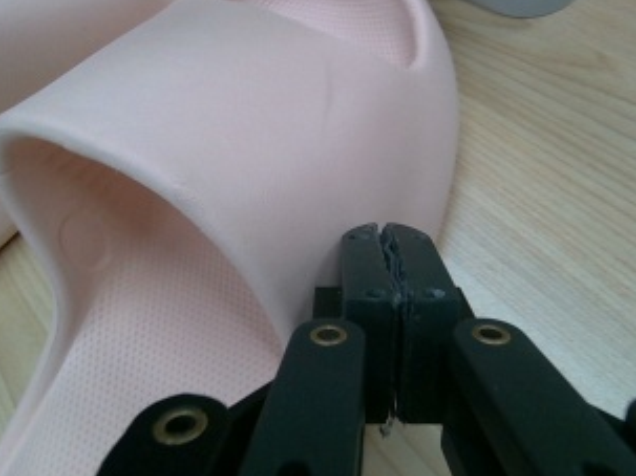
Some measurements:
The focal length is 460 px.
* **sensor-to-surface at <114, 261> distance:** 0.159 m.
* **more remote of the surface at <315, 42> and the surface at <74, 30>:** The surface at <74, 30>.
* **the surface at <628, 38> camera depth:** 0.160 m.
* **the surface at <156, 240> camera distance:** 0.165 m.
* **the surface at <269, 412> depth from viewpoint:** 0.056 m.
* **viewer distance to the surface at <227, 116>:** 0.093 m.
